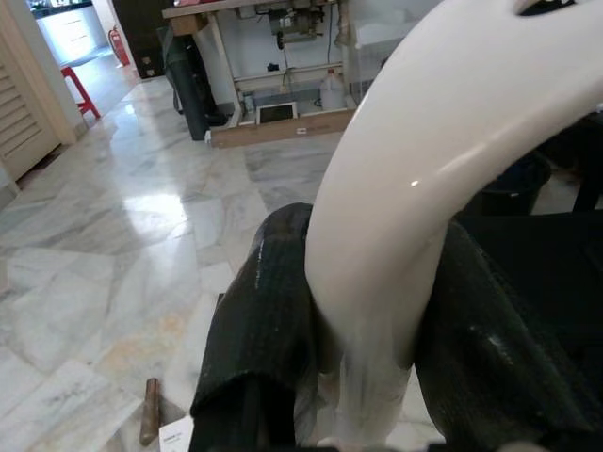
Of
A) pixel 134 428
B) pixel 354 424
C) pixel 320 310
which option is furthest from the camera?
pixel 134 428

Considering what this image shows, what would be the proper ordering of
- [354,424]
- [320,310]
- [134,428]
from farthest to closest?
[134,428]
[354,424]
[320,310]

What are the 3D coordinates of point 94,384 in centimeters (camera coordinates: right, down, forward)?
(-54.6, 43.4, 101.9)

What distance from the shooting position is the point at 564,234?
88.2 centimetres

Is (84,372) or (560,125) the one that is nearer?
(560,125)

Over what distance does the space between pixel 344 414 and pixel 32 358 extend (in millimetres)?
1363

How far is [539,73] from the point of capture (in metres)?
0.066

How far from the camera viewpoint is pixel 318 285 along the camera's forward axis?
0.061 meters

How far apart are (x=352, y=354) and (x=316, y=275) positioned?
1.7 centimetres

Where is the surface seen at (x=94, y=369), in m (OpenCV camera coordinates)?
(-0.568, 0.409, 1.058)

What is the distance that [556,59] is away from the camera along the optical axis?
6.5cm

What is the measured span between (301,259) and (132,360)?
3.824 ft

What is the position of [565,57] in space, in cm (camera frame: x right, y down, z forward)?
(4.5, -2.8, 6.4)

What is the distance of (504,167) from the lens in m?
0.073

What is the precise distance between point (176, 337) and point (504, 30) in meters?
1.168

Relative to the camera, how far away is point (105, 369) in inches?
41.44

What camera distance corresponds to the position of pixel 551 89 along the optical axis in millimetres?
65

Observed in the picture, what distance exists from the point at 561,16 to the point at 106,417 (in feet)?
3.734

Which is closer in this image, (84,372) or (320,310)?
(320,310)

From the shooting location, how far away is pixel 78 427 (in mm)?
928

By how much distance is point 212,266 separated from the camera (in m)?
1.337

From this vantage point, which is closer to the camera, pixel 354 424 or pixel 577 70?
pixel 577 70
